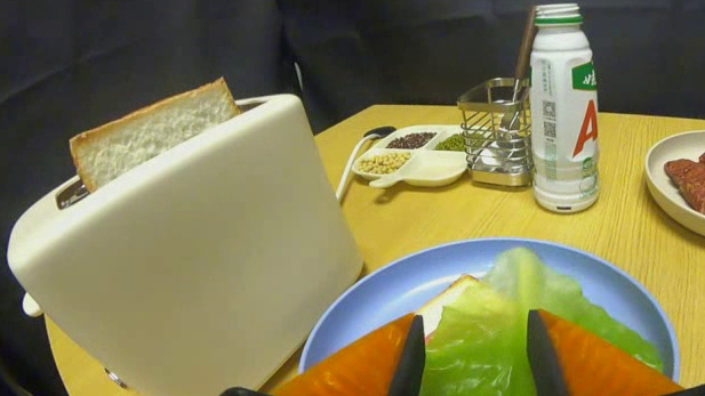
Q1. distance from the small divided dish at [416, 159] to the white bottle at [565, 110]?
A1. 22.4 centimeters.

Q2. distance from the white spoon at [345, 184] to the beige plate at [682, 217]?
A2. 38.1 centimeters.

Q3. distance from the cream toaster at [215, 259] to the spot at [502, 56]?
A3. 58.7 centimeters.

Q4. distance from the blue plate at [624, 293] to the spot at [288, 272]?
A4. 21.4 centimeters.

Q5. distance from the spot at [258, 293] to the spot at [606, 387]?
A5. 19.4 centimeters.

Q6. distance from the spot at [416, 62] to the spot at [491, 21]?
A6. 18.3 centimeters.

